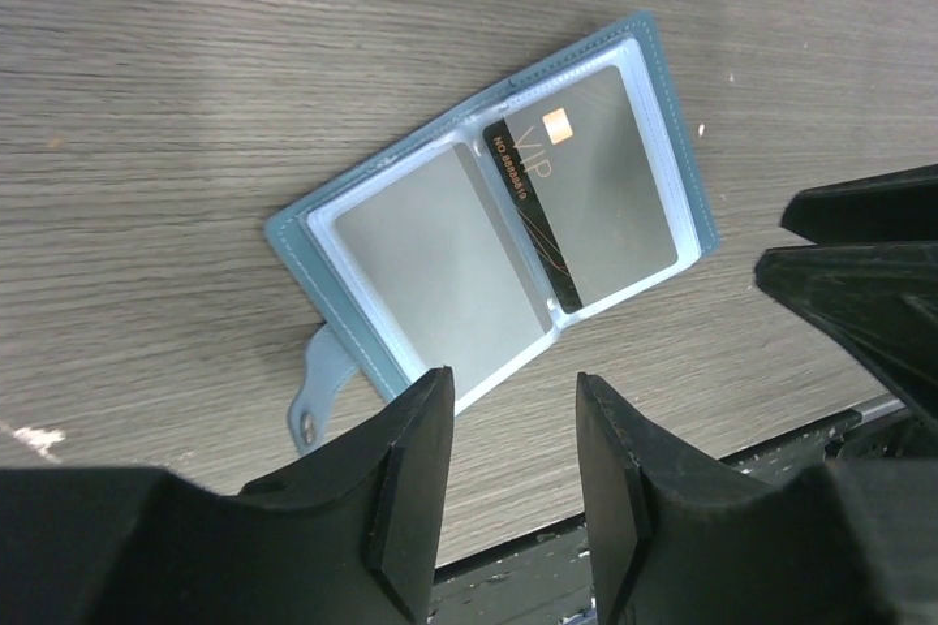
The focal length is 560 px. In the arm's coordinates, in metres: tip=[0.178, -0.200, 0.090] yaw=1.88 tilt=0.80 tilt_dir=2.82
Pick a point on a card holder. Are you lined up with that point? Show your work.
Card holder: pixel (528, 211)
Spot straight below the gripper: (407, 319)
Offset right in the picture ≈ 0.046 m
Offset up in the picture ≈ 0.039 m
Picture right, in the arm's axes = (cos(yaw), sin(yaw)) = (cos(1.88), sin(1.88)) = (-0.304, 0.953)
Picture up, in the arm's axes = (-sin(yaw), cos(yaw)) = (-0.953, -0.304)
Move = offset right × picture right + offset up × picture up = 0.046 × (-0.304, 0.953) + 0.039 × (-0.953, -0.304) = (-0.051, 0.032) m
Target = tip + move = (0.178, -0.200) + (-0.051, 0.032) = (0.127, -0.168) m
Length of the move = √((-0.051)² + 0.032²) = 0.060 m
Lined up (within 0.02 m)? 0.060 ≥ 0.02, so no
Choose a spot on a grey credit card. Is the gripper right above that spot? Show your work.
Grey credit card: pixel (566, 149)
Spot straight below the gripper: (407, 319)
Offset right in the picture ≈ 0.056 m
Offset up in the picture ≈ 0.062 m
Picture right, in the arm's axes = (cos(yaw), sin(yaw)) = (cos(1.88), sin(1.88)) = (-0.304, 0.953)
Picture up, in the arm's axes = (-sin(yaw), cos(yaw)) = (-0.953, -0.304)
Move = offset right × picture right + offset up × picture up = 0.056 × (-0.304, 0.953) + 0.062 × (-0.953, -0.304) = (-0.076, 0.035) m
Target = tip + move = (0.178, -0.200) + (-0.076, 0.035) = (0.102, -0.165) m
Length of the move = √((-0.076)² + 0.035²) = 0.084 m
Lined up (within 0.02 m)? 0.084 ≥ 0.02, so no
